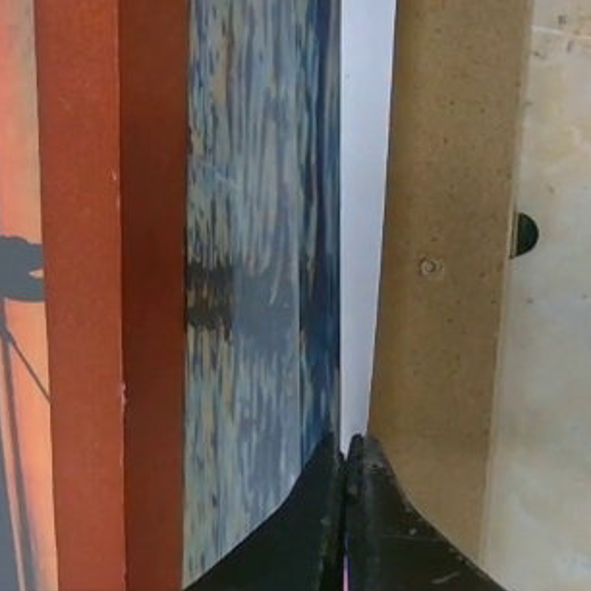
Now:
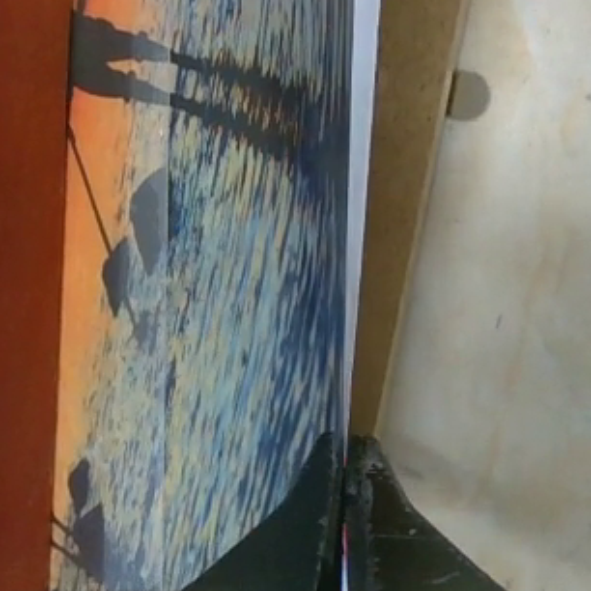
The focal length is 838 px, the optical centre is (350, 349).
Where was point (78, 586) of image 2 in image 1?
out of view
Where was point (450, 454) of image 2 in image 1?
out of view
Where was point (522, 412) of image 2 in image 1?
[512, 562]
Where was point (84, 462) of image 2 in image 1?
out of view
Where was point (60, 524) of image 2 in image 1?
out of view
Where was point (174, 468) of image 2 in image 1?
out of view
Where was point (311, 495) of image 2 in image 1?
on the gripper
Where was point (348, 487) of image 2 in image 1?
on the gripper
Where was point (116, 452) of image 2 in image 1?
out of view
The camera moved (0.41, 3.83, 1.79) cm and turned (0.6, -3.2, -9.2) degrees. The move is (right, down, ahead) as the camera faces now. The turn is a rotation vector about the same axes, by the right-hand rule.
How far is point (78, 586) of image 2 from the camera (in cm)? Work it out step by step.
In image 1: out of view, so can't triangulate
Estimated depth: about 20.9 cm
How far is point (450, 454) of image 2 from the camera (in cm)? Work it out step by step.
In image 1: out of view, so can't triangulate
Estimated depth: about 15.5 cm
